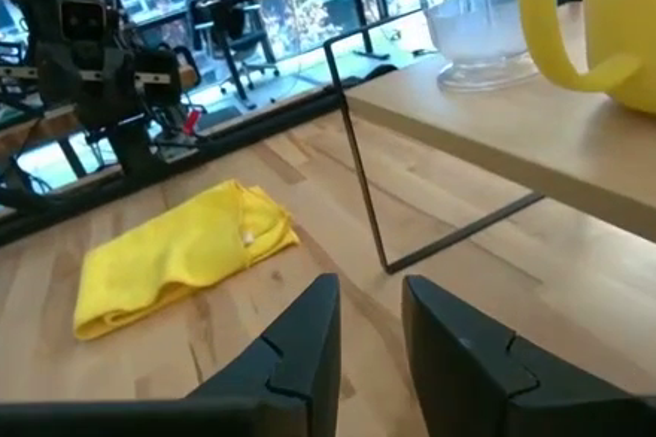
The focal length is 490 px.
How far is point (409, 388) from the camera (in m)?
0.282
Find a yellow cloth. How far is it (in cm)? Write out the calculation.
Pixel: (224, 230)
Endpoints: (76, 304), (275, 204)
Span in pixels = √((275 − 76)² + (304 − 204)²) = 223 px
Actual span ≈ 21.1 cm
Depth = focal length × actual span ÷ span in pixels = 490 × 21.1 ÷ 223 = 46.4 cm
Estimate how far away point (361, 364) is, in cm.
30.8
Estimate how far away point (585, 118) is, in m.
0.187
